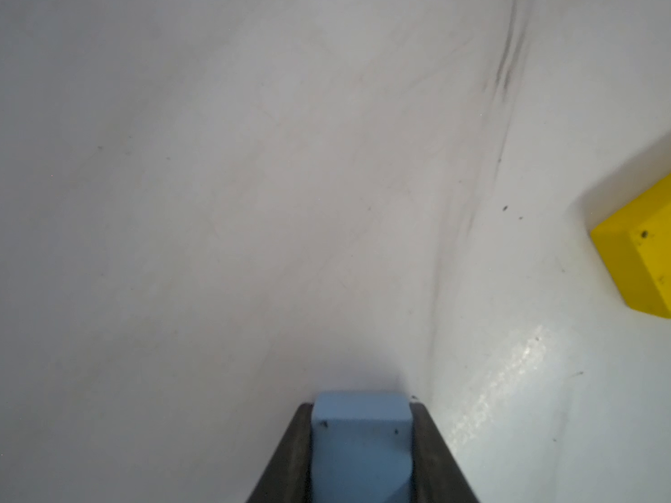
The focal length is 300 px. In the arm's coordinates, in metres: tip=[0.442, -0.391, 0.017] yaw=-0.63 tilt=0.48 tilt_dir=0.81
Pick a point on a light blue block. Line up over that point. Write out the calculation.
Light blue block: pixel (361, 451)
Spot straight below the gripper: (362, 422)
Offset right in the image ≈ -0.001 m
Offset up in the image ≈ -0.001 m
Image right, in the arm's axes = (cos(yaw), sin(yaw)) = (cos(-0.63), sin(-0.63)) = (0.808, -0.589)
Image up, in the arm's axes = (-sin(yaw), cos(yaw)) = (0.589, 0.808)
Move = offset right × image right + offset up × image up = -0.001 × (0.808, -0.589) + (-0.001) × (0.589, 0.808) = (-0.001, 0.000) m
Target = tip + move = (0.442, -0.391) + (-0.001, 0.000) = (0.441, -0.391) m
Distance to move = √((-0.001)² + 0.000²) = 0.001 m
Lined up already (within 0.02 m)? 0.001 < 0.02, so yes
